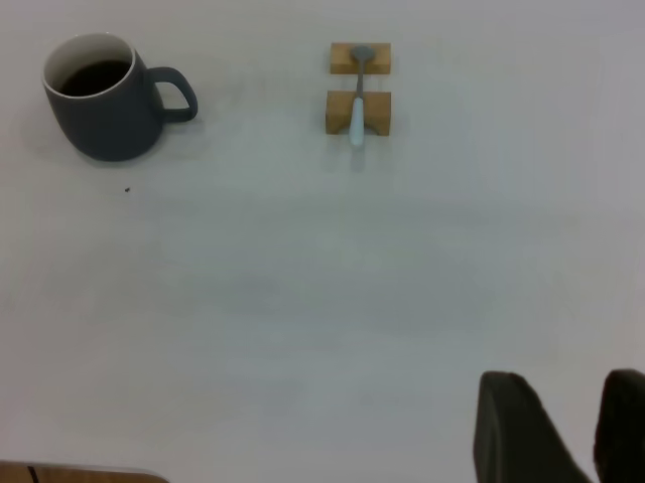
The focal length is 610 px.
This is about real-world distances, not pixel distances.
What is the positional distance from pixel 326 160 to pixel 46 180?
0.257m

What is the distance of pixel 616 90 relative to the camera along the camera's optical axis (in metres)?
0.599

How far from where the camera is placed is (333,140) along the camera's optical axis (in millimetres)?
580

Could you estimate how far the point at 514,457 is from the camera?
9.0cm

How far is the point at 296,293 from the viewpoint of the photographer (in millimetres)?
506

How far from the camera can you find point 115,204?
55.3 centimetres

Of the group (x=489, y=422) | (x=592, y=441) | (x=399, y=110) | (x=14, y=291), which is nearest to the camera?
(x=489, y=422)

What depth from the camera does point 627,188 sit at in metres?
0.546

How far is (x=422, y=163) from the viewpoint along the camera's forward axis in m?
0.565

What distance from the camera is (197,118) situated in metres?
0.597

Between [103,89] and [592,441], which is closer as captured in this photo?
[592,441]

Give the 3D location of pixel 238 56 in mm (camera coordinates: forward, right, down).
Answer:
(634, -81, -196)

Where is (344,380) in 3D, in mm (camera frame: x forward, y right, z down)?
(471, 21, 103)

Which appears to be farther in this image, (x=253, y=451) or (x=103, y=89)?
(x=103, y=89)

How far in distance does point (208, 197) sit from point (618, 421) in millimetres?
468

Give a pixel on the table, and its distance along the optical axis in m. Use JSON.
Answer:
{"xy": [323, 301], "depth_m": 0.502}

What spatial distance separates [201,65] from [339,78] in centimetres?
14.2

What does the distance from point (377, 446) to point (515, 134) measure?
316mm
